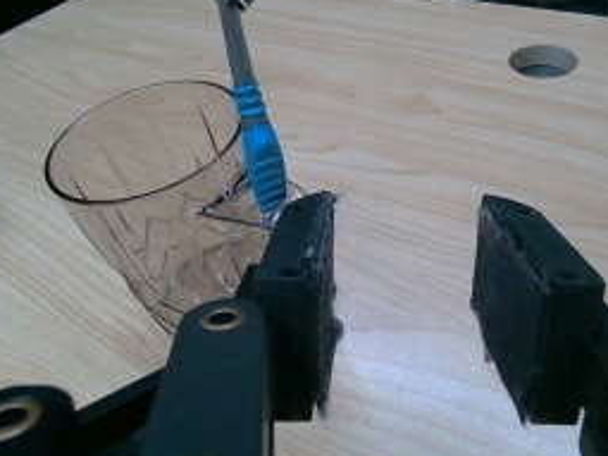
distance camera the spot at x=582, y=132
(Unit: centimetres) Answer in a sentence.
It's roughly 30.7 cm from the lens.
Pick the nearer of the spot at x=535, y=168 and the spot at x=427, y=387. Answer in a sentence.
Pretty sure it's the spot at x=427, y=387.
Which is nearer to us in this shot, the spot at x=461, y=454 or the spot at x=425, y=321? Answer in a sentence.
The nearer one is the spot at x=461, y=454.
